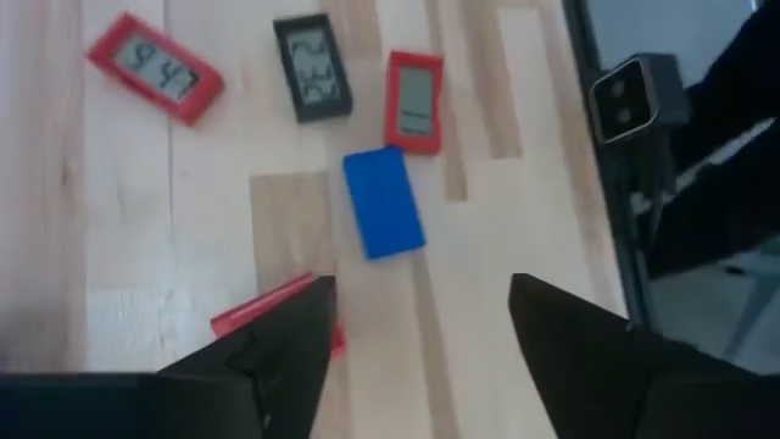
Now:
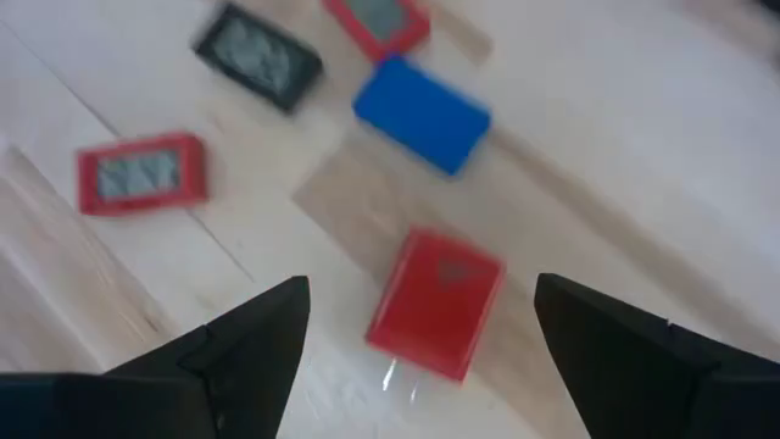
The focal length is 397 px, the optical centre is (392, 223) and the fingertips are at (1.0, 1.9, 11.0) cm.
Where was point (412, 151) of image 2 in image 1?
[357, 224]
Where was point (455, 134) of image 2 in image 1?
[394, 236]
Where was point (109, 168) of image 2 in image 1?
[139, 44]
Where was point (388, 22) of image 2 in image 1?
[415, 125]
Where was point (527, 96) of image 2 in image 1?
[458, 250]
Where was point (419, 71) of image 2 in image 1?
[407, 174]
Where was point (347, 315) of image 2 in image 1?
[216, 291]
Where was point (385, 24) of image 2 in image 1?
[412, 125]
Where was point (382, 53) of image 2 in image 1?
[394, 140]
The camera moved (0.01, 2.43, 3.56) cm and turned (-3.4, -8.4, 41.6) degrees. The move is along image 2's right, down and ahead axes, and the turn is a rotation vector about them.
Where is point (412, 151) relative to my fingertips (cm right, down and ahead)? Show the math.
Match in image 1: (357, 224)
Lens distortion: small
With the camera's turn undone = (357, 224) rotated by (3.4, 8.4, -41.6) degrees = (412, 205)
Shift in y = 205 - 151 = 54 px
Pixels from centre = 205 - 223 = -18 px
Depth = (focal length × move down - pixels from centre × move ahead) / shift = (397 × 2.43 - (-18) × 3.56) / 54 = (964.71 - (-64.08)) / 54 = 1028.79 / 54 = 19.1 cm
Right of the camera = (x - centre x) × depth / focal length = (412 - 392) × 19.1 / 397 = 1.0 cm
Down from the camera = (y - centre y) × depth / focal length = (151 - 223) × 19.1 / 397 = -3.5 cm
From the fingertips = (right, down, depth) - fingertips = (1.0, -3.5, 19.1) - (1.0, 1.9, 11.0) = (0.0, -5.4, 8.1) cm
Between the fingers? no
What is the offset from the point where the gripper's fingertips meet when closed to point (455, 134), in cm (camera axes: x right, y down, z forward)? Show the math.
Match in image 1: (394, 236)
Lens distortion: small
With the camera's turn undone = (394, 236) rotated by (3.4, 8.4, -41.6) degrees = (448, 189)
Shift in y = 189 - 134 = 55 px
Pixels from centre = 189 - 223 = -34 px
Depth = (focal length × move down - pixels from centre × move ahead) / shift = (397 × 2.43 - (-34) × 3.56) / 55 = (964.71 - (-121.04)) / 55 = 1085.75 / 55 = 19.7 cm
Right of the camera = (x - centre x) × depth / focal length = (455 - 392) × 19.7 / 397 = 3.1 cm
Down from the camera = (y - centre y) × depth / focal length = (134 - 223) × 19.7 / 397 = -4.4 cm
From the fingertips = (right, down, depth) - fingertips = (3.1, -4.4, 19.7) - (1.0, 1.9, 11.0) = (2.1, -6.3, 8.7) cm
Between the fingers? no
